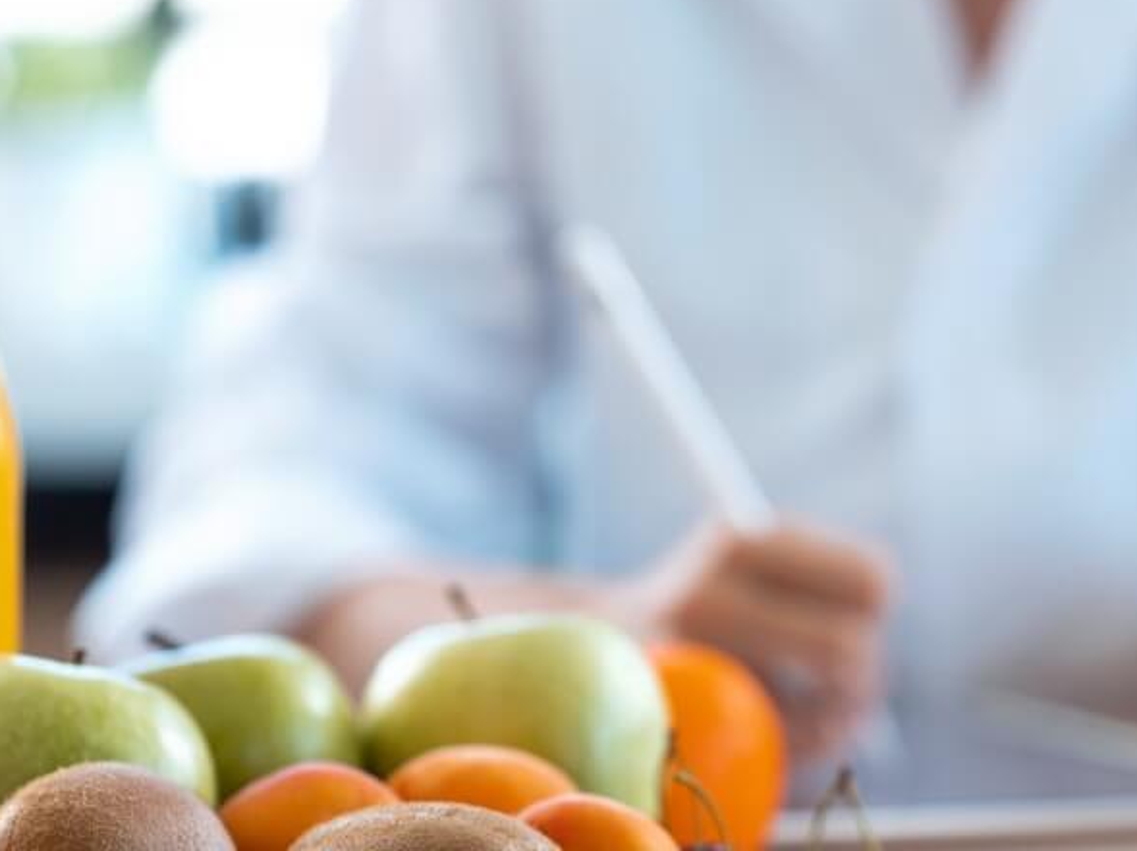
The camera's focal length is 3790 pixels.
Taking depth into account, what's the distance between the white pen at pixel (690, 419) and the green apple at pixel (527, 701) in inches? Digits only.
11.8

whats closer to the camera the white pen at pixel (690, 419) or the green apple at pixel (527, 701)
green apple

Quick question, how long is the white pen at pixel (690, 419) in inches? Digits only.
7.1

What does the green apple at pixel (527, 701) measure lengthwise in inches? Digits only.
2.5

